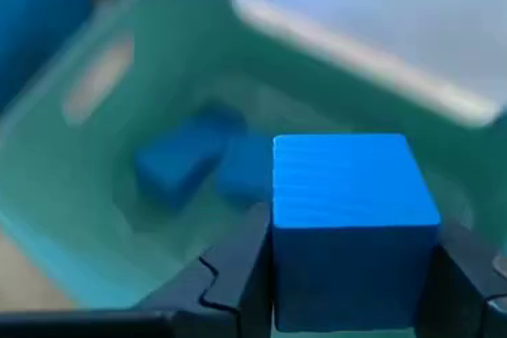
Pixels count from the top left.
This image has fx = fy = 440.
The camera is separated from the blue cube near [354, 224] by 3 in.
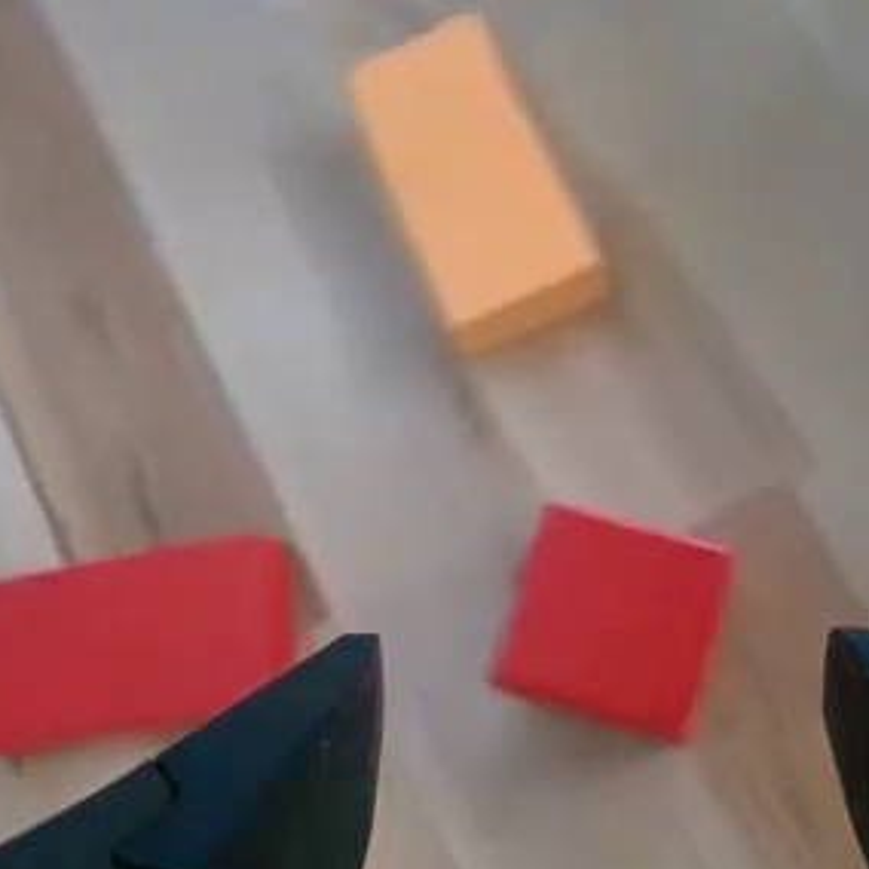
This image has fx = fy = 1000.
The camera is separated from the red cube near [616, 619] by 6 in.
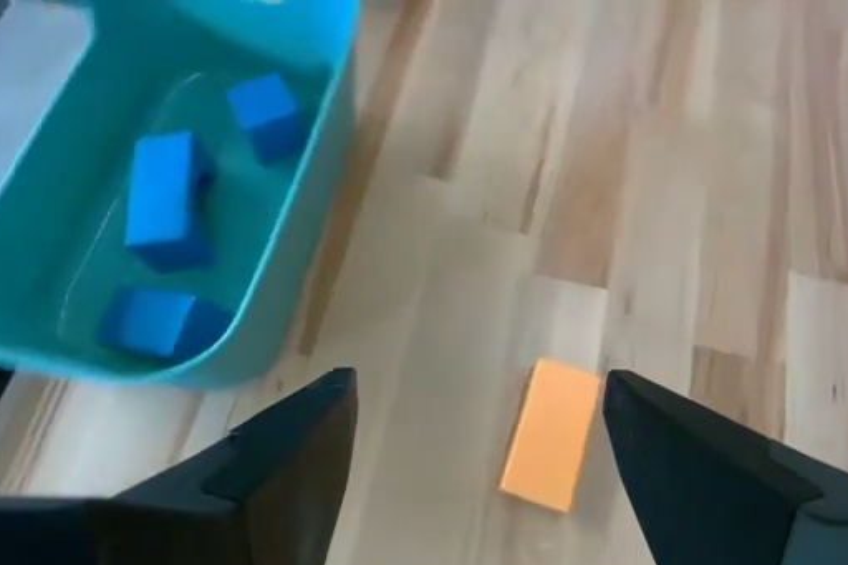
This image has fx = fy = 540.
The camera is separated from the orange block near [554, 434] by 9 in.
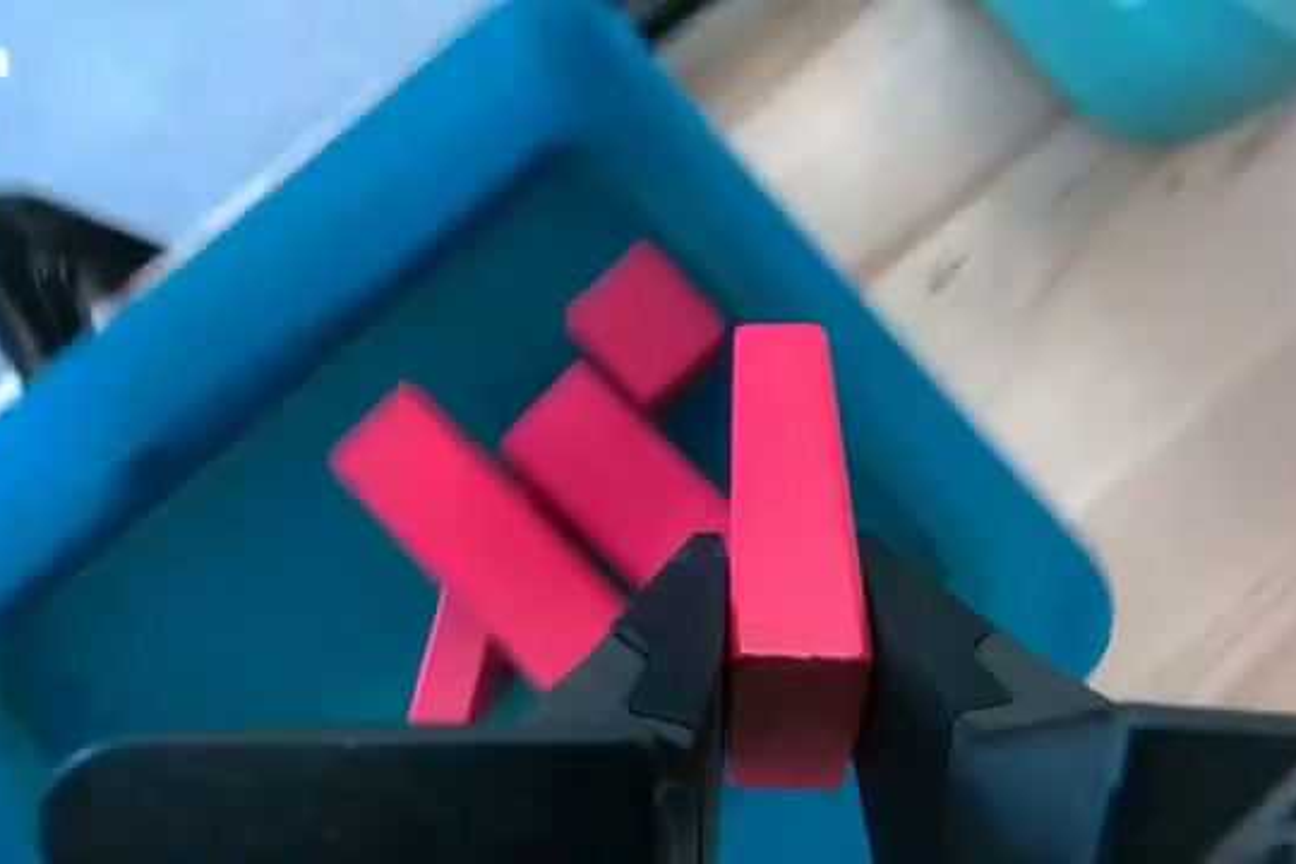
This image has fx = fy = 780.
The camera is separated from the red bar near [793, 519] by 4 in.
